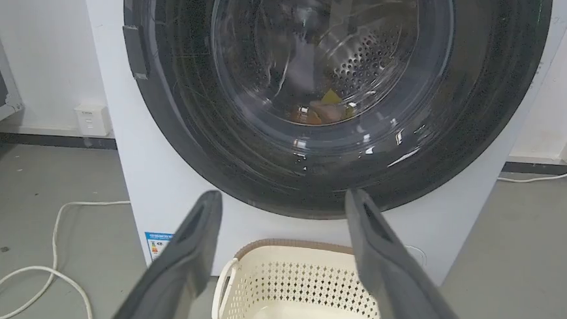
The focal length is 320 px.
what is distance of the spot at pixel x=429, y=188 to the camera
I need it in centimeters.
around 46.5 cm
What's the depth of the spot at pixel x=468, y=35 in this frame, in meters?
around 0.384 m
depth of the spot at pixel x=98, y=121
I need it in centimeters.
around 107.7 cm
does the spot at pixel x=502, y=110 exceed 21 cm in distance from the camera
yes
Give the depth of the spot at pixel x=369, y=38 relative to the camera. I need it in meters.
around 0.453 m
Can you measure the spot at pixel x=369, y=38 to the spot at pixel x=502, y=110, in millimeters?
around 198 mm
